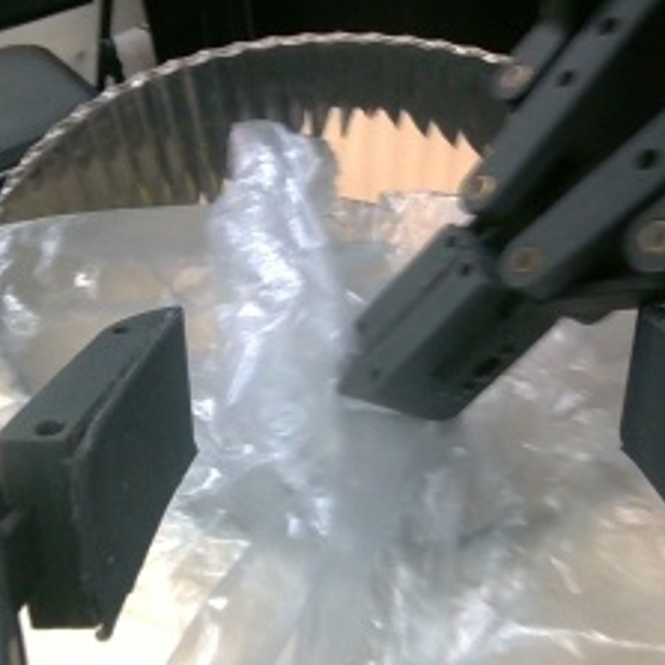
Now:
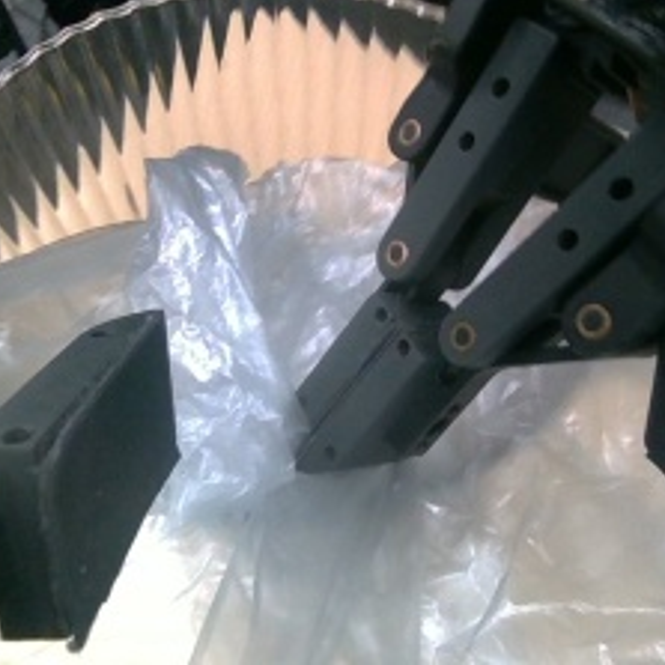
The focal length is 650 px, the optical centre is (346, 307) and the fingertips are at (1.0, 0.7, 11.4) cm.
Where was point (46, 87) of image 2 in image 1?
[146, 115]
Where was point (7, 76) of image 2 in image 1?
[112, 94]
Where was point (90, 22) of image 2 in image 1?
[196, 58]
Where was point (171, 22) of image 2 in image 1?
[272, 74]
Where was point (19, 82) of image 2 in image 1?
[123, 102]
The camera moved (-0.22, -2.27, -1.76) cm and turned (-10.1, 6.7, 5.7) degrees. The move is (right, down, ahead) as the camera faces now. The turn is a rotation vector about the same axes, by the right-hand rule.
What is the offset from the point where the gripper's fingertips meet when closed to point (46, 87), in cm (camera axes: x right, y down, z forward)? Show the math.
In image 1: (146, 115)
Lens distortion: small
With the camera's turn undone = (146, 115) rotated by (10.1, -6.7, -5.7) degrees = (14, -3)
Disparity in y = -3 - 87 = -90 px
Pixels from centre = -3 - 307 = -310 px
Depth = (focal length * move down - pixels from centre * move ahead) / disparity = (650 * (-2.27) - (-310) * (-1.76)) / (-90) = (-1475.5 - 545.6) / (-90) = -2021.1 / (-90) = 22.5 cm
Right of the camera ≈ -10.6 cm
Down from the camera ≈ -7.7 cm
Offset = (right, down, depth) - fingertips = (-10.6, -7.7, 22.5) - (1.0, 0.7, 11.4) = (-11.6, -8.4, 11.1) cm
Is that point where the fingertips would close? no
